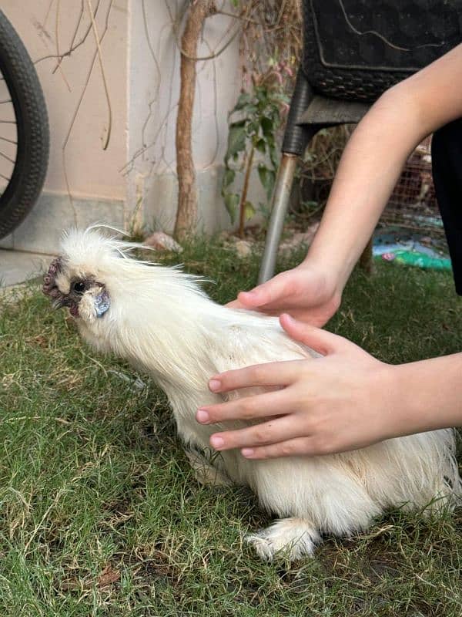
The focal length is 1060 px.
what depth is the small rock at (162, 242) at 2.13 meters
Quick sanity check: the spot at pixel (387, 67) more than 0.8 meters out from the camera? Yes
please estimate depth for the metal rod 1.74 meters
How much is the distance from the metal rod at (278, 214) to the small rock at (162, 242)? 0.44 meters
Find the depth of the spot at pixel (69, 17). 2.11 meters
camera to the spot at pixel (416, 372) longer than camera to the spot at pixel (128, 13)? No
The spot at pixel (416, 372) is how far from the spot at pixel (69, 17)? 1.27 meters
